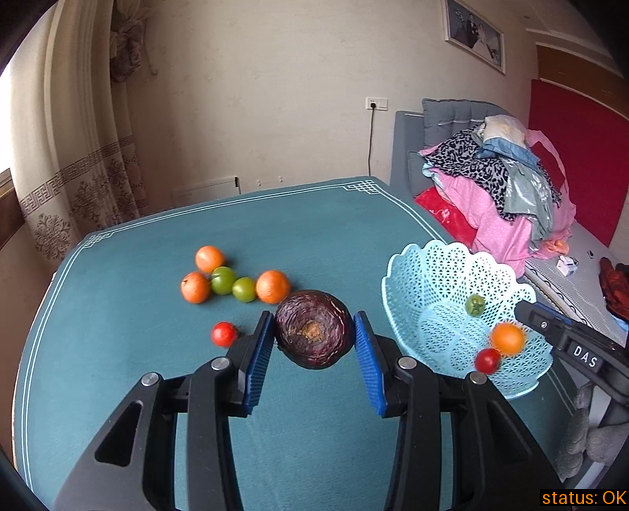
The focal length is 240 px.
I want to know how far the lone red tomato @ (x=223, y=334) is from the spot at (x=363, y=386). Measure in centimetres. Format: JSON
{"value_cm": 14.6}
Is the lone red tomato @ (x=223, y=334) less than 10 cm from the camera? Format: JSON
{"value": false}
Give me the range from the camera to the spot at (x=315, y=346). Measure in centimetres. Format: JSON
{"value_cm": 10.9}
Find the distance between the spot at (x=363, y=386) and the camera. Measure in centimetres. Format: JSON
{"value_cm": 20.3}
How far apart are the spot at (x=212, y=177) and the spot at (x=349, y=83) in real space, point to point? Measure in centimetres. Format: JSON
{"value_cm": 105.5}
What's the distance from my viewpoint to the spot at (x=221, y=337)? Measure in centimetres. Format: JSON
{"value_cm": 22.3}
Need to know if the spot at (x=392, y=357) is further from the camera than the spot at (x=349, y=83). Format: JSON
{"value": false}
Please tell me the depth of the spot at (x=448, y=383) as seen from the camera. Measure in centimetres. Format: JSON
{"value_cm": 6.9}
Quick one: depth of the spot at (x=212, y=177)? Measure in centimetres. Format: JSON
{"value_cm": 132.4}
